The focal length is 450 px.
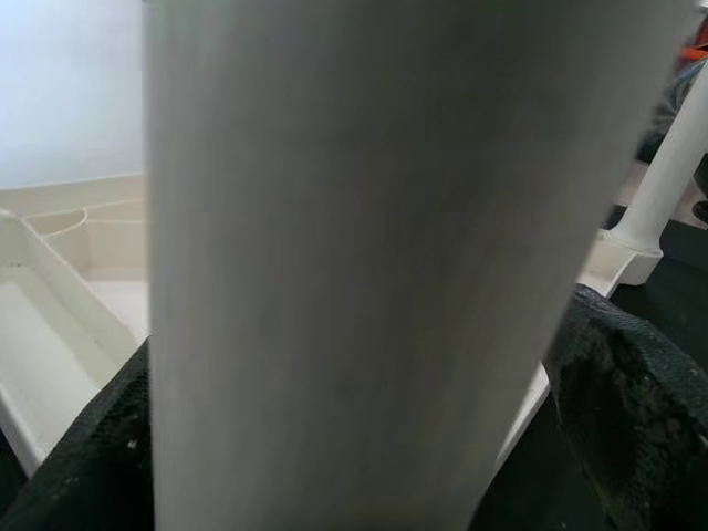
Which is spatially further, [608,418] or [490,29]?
[608,418]

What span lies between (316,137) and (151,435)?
0.05 m

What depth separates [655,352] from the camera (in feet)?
0.21

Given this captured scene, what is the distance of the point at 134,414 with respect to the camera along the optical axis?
6.4 cm

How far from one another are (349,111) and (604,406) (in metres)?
0.06

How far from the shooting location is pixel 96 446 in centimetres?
6.1

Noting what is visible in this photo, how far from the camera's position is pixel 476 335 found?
0.06 metres

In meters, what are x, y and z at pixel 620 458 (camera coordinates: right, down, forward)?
(0.039, 0.029, 0.067)

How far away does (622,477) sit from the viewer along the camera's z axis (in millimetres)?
66

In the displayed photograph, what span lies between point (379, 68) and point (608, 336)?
52 mm

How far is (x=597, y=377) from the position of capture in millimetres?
71

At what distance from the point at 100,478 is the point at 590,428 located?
2.92 inches

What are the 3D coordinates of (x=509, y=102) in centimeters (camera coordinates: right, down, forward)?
(1.8, -1.8, 5.1)

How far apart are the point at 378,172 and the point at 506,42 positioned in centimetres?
2.0

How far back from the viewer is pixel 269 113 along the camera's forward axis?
0.202 feet

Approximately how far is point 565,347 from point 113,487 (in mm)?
74

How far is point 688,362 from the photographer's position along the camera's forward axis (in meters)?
0.07

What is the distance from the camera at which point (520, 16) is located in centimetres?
4.7

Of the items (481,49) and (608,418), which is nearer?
(481,49)

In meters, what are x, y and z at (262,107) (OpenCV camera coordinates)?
(-0.013, -0.021, 0.062)
